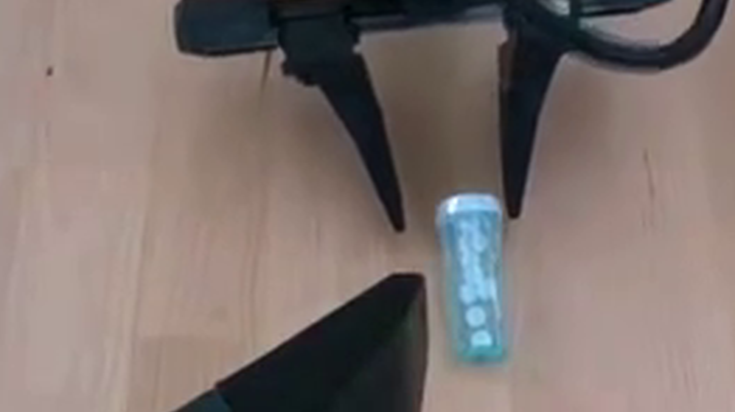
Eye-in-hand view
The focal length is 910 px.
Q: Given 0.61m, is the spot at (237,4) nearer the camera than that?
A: yes
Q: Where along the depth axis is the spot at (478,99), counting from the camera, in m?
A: ~0.402m
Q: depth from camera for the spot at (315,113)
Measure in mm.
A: ~402mm
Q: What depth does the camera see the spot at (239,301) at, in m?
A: ~0.372m
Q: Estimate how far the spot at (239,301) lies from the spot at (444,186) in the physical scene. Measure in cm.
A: ~9.4cm
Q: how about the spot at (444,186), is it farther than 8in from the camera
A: yes
